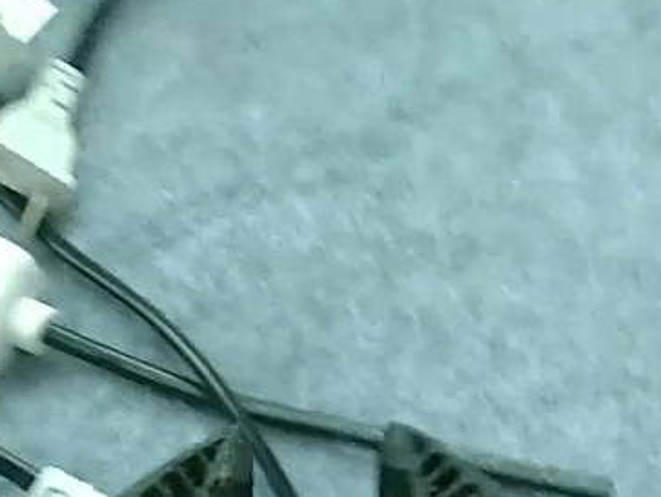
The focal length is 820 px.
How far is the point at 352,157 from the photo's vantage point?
215 millimetres

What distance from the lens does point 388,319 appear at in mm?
195

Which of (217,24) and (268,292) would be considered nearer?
(268,292)

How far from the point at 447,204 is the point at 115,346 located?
89 millimetres

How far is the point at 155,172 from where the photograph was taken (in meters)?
0.214

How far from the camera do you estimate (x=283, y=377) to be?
189 mm

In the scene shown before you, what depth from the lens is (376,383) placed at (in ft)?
0.619

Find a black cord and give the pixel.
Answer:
(284, 492)

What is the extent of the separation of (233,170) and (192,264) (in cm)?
2.8

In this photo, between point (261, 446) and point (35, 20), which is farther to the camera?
point (35, 20)

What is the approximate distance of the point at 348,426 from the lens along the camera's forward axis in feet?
0.591

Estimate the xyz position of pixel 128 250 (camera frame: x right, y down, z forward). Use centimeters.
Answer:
(-5.0, 0.0, 20.4)

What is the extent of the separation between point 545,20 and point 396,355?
10.6cm

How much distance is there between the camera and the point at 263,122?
220mm

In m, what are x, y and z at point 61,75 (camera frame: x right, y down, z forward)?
(-0.073, -0.047, 0.225)

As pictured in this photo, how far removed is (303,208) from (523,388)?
70 mm

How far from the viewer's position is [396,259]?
0.202 metres

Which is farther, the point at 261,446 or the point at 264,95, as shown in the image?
the point at 264,95
